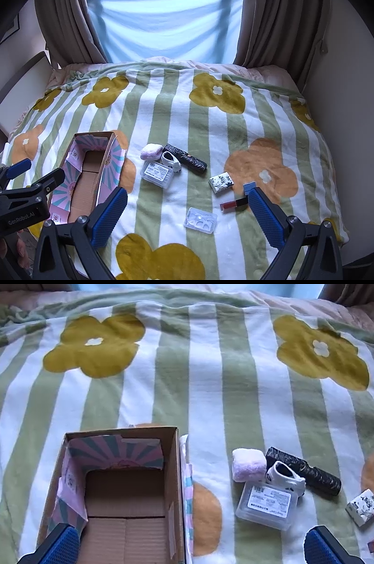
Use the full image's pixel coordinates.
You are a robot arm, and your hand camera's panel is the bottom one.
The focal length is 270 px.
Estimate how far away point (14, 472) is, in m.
0.406
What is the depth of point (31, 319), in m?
0.670
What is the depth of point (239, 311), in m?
0.634
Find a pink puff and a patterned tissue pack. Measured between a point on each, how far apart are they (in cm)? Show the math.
Pink puff: pixel (249, 464), depth ~ 39.1 cm
Patterned tissue pack: pixel (363, 507), depth ~ 38.2 cm
Gap in the image plane ~ 21.9 cm
Depth gap = 39.1 - 38.2 = 0.9 cm
Distance = sqrt(gap in the image plane**2 + depth gap**2) = sqrt(21.9**2 + 0.9**2) = 21.9 cm
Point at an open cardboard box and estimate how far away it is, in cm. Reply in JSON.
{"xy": [128, 559], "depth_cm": 35.0}
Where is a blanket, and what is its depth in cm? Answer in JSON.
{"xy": [237, 394], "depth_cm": 51.2}
